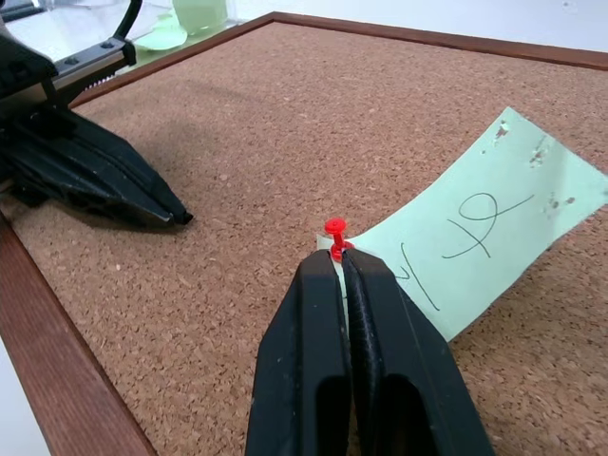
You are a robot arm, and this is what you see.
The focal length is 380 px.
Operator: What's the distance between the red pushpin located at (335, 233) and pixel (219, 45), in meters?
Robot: 0.257
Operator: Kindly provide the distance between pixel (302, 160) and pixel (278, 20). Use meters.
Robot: 0.225
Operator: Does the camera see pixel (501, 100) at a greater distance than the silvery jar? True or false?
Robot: No silvery jar visible.
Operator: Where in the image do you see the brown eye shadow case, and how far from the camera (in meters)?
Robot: Can't see any brown eye shadow case.
